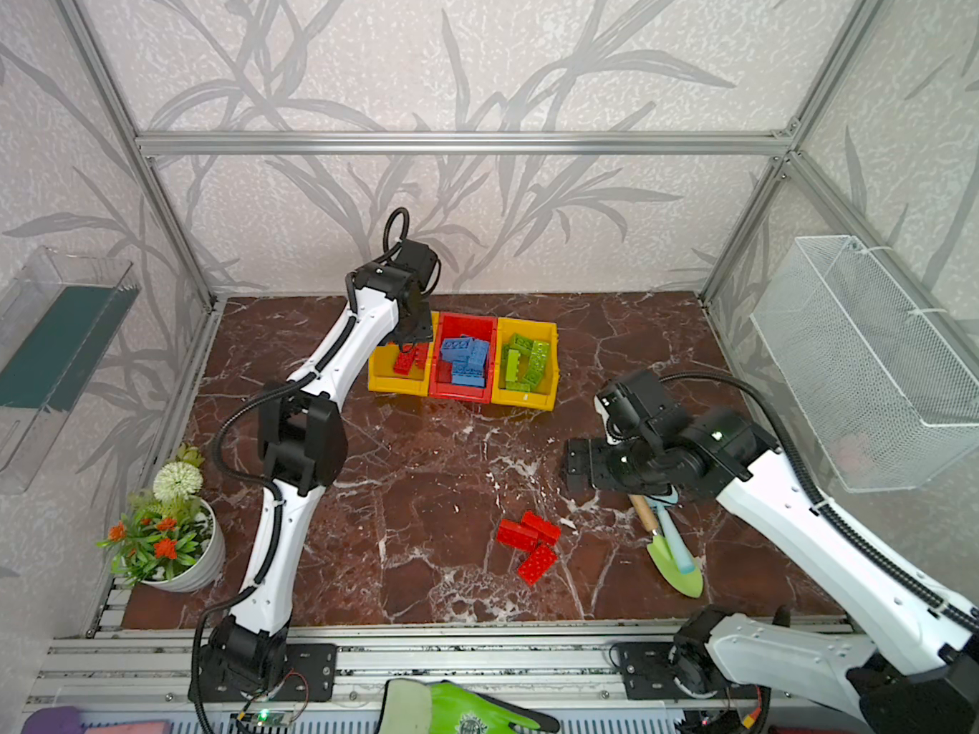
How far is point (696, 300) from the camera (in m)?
1.240
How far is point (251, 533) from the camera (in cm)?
88.2
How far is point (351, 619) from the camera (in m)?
0.799
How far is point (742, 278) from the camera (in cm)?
115.8
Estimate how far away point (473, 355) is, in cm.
106.4
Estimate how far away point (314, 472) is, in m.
0.617
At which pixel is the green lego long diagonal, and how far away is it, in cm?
(512, 365), 104.8 cm
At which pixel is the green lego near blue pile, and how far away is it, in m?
(538, 356), 1.090 m
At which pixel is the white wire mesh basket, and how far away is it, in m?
(881, 397), 0.650 m
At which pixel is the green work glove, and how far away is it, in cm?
(443, 725), 70.2 cm
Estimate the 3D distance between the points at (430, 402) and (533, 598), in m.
0.395
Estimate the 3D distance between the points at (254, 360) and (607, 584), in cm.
79.5
